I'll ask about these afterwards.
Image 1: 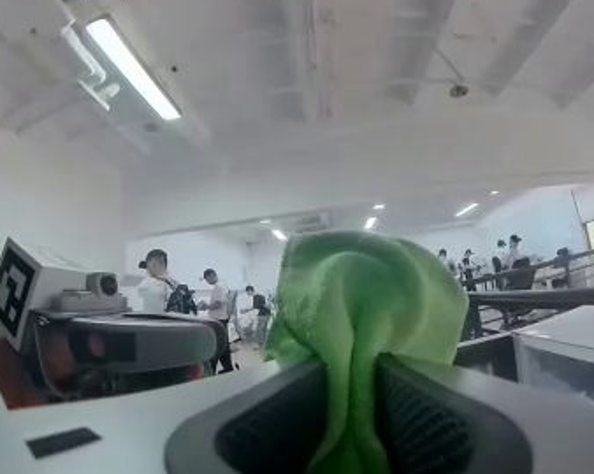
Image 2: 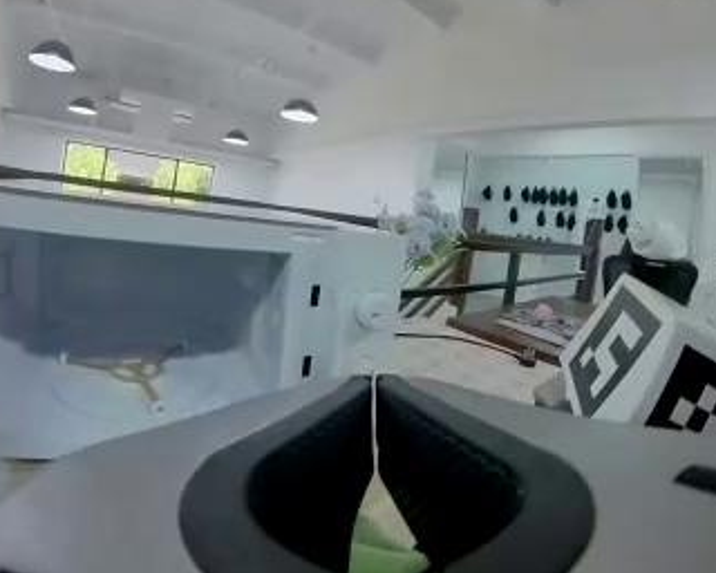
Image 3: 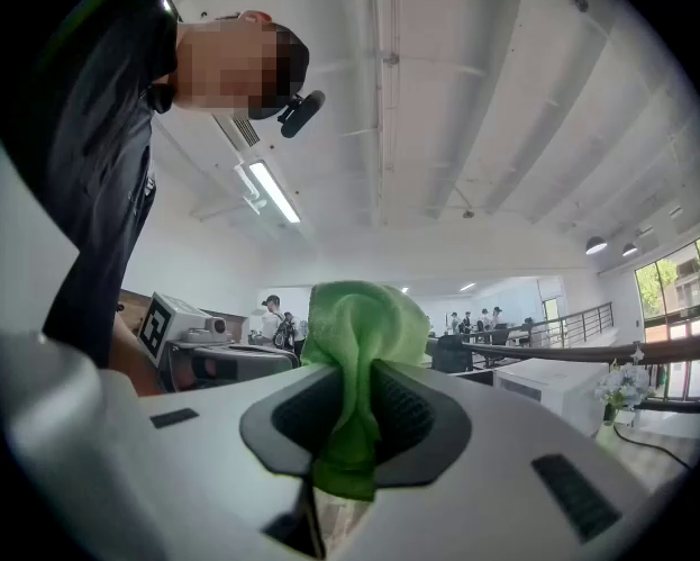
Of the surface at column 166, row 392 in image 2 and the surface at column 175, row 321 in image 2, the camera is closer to the surface at column 166, row 392 in image 2.
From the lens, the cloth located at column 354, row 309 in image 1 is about 10cm away.
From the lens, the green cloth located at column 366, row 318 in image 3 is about 11cm away.
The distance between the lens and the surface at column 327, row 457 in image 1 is 10cm.
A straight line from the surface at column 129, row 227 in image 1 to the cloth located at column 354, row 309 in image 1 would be 421cm long.
